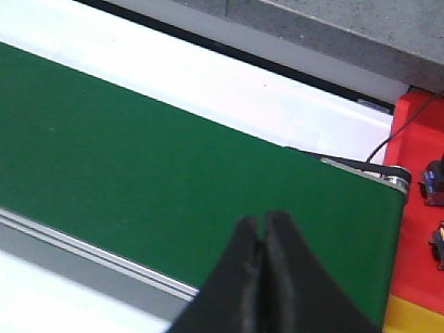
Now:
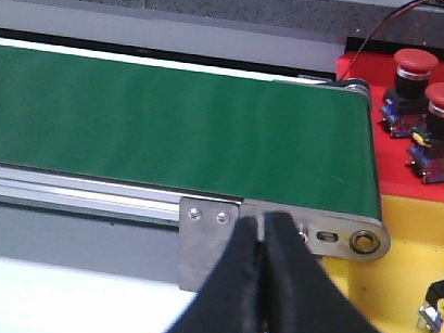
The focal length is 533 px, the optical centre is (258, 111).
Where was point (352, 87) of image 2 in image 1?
[394, 180]
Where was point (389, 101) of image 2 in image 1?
[431, 174]
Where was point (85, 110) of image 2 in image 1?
[155, 180]
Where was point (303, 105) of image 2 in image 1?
[343, 201]
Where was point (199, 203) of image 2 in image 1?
hidden
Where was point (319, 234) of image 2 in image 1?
out of view
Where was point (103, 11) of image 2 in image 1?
[186, 8]
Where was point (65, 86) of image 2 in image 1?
[142, 144]
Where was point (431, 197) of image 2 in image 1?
[434, 307]
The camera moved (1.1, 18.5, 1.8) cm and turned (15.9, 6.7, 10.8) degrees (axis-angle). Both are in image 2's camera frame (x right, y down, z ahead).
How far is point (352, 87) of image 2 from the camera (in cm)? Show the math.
In image 1: (394, 180)
Lens distortion: small
Without the rotation = (394, 180) rotated by (-15.9, -6.7, -10.8) degrees = (362, 313)
Shift in y = 313 - 87 = 226 px
Pixels from centre = 313 - 111 = 202 px
Depth = (focal length · move down - pixels from centre · move ahead) / shift = (533 · 18.5 - 202 · 1.8) / 226 = (9860.5 - 363.6) / 226 = 9496.9 / 226 = 42.0 cm
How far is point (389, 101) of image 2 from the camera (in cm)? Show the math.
In image 1: (431, 174)
Lens distortion: small
Without the rotation = (431, 174) rotated by (-15.9, -6.7, -10.8) degrees = (396, 298)
Shift in y = 298 - 101 = 197 px
Pixels from centre = 298 - 111 = 187 px
Depth = (focal length · move down - pixels from centre · move ahead) / shift = (533 · 18.5 - 187 · 1.8) / 197 = (9860.5 - 336.6) / 197 = 9523.9 / 197 = 48.3 cm
